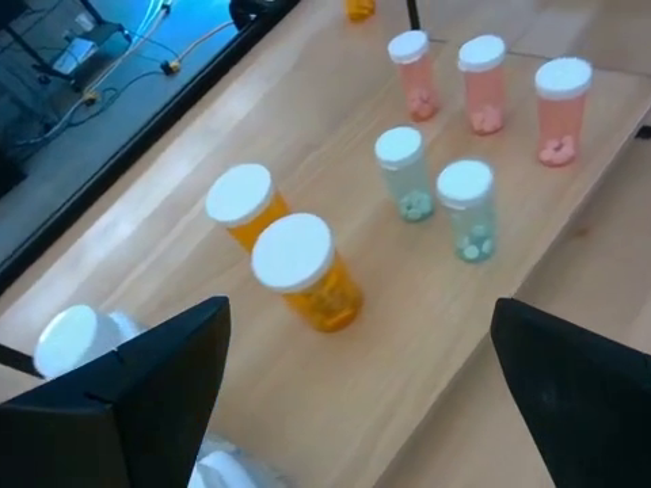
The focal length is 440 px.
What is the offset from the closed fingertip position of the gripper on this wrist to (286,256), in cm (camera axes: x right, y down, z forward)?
(-2.8, -1.4, 11.3)

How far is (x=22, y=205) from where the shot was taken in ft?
7.41

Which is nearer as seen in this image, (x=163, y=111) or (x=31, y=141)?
(x=163, y=111)

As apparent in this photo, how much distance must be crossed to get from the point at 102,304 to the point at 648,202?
454 millimetres

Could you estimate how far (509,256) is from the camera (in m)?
0.25

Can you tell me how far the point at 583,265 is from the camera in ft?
0.92

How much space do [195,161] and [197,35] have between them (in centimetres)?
252.3

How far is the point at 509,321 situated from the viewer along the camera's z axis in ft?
0.33

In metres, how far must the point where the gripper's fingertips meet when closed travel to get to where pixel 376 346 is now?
0.15

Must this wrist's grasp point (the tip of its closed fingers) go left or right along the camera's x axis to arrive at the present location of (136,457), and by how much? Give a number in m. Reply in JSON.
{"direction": "left", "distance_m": 0.038}

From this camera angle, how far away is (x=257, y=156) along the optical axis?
1.514ft

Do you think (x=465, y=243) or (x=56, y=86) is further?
(x=56, y=86)

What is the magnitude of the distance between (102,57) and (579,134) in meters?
3.36

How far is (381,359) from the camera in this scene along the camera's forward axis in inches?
9.59

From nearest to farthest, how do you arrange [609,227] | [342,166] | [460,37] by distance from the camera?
1. [609,227]
2. [342,166]
3. [460,37]

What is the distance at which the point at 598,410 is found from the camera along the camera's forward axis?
0.234 ft

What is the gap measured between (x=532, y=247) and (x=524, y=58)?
17.2 cm

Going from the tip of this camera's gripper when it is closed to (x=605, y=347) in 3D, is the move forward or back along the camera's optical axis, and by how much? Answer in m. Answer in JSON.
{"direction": "back", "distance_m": 0.033}

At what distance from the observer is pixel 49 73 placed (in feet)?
9.45

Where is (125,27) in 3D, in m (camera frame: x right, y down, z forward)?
(-1.408, -1.521, 3.058)

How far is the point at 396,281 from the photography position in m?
0.27

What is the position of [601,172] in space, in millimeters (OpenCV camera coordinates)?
(164, -42, 262)

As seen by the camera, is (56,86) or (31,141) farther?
(56,86)

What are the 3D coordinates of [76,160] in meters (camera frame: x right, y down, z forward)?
(-1.335, -0.447, 2.325)

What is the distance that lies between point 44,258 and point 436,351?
463mm

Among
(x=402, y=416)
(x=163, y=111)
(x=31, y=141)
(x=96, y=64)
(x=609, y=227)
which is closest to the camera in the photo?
(x=402, y=416)

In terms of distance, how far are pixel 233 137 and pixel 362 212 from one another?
0.811 ft
